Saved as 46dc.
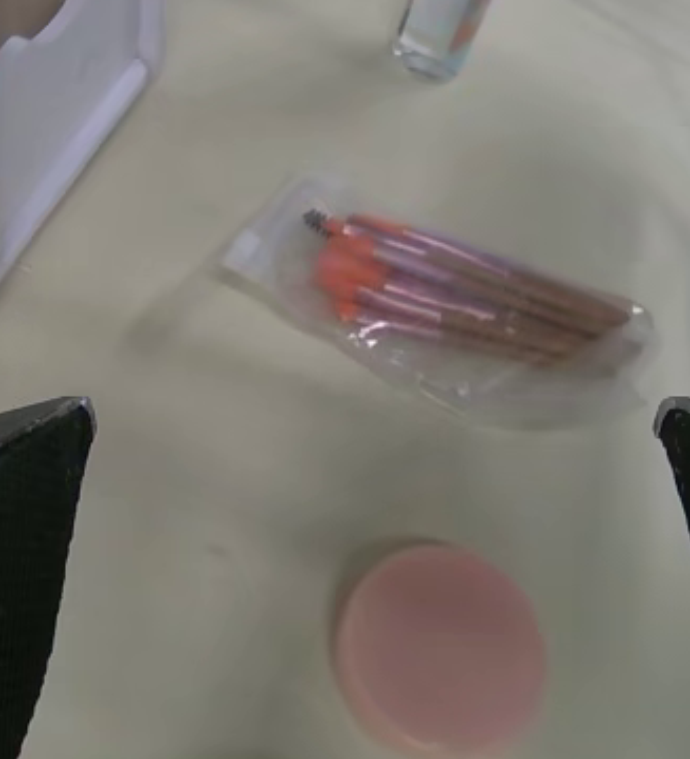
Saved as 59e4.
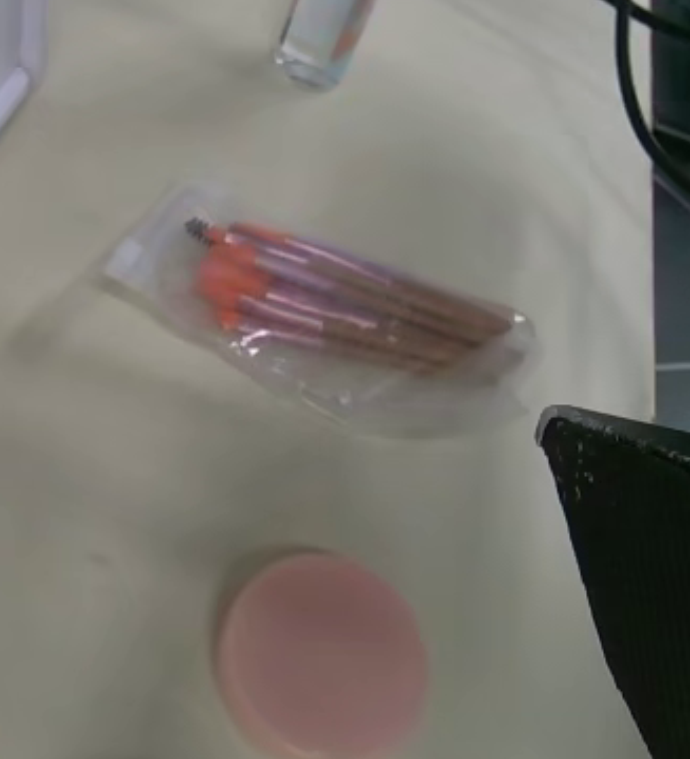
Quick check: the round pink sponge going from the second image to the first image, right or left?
Right
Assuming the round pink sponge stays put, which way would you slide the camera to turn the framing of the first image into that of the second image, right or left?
Right
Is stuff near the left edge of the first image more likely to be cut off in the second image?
Yes
